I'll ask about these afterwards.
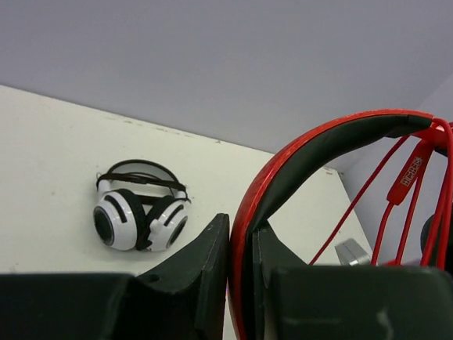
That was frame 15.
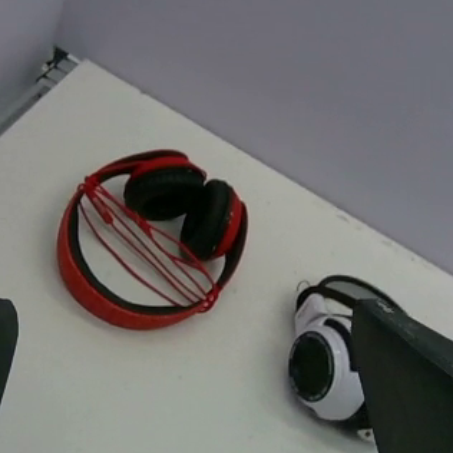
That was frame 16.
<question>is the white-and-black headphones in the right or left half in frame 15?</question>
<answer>left</answer>
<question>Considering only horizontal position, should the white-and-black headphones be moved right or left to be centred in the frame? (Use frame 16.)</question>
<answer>left</answer>
